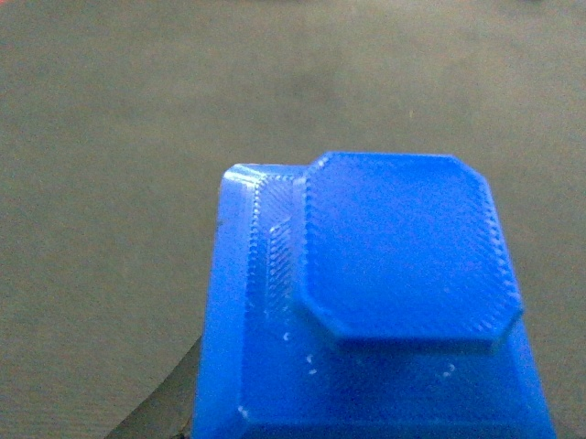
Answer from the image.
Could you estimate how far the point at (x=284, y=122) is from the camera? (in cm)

It's about 43.2 centimeters away.

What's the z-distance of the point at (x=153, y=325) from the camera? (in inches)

Its depth is about 9.3 inches.

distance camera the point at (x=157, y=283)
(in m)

The point at (x=157, y=283) sits about 0.258 meters away.

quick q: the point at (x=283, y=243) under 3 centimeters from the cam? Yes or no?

no

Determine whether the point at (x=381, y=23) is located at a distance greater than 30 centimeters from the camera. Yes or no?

yes

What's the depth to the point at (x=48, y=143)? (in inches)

It's about 14.5 inches away.

